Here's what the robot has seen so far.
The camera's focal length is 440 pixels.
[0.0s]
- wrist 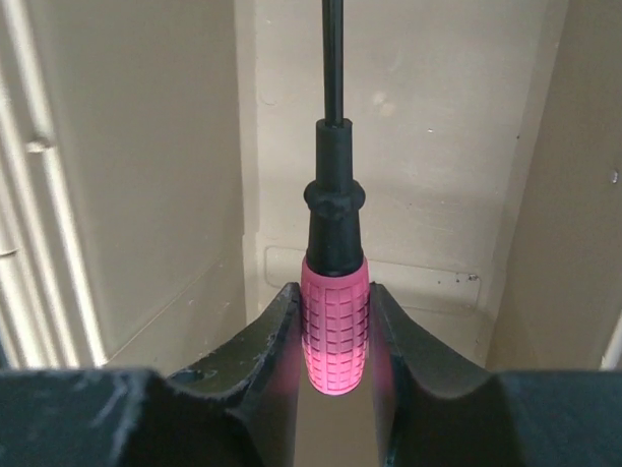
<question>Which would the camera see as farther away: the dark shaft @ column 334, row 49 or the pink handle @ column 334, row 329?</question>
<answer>The pink handle.</answer>
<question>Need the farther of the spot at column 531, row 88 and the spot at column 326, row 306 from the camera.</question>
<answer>The spot at column 531, row 88.</answer>
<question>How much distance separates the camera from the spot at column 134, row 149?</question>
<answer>~20.5cm.</answer>
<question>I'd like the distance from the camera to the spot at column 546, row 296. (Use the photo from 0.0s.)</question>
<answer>~21.1cm.</answer>
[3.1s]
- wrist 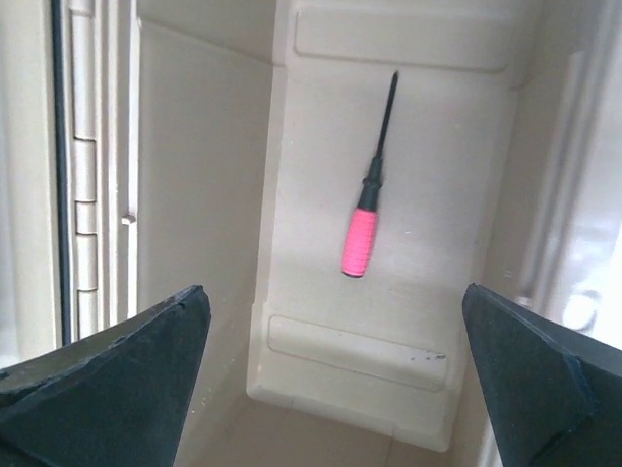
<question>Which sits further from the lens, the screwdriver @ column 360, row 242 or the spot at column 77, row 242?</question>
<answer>The screwdriver @ column 360, row 242.</answer>
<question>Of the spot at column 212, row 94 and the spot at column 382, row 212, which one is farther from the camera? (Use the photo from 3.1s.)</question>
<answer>The spot at column 382, row 212.</answer>
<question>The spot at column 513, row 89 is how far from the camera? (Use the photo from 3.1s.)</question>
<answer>~30.5cm.</answer>
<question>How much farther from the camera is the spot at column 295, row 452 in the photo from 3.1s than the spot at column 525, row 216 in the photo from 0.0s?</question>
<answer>10.0cm.</answer>
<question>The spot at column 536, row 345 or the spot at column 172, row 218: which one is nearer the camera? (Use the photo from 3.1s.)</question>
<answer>The spot at column 536, row 345.</answer>
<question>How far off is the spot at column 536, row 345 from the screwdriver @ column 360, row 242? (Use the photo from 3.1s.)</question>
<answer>~26.1cm.</answer>
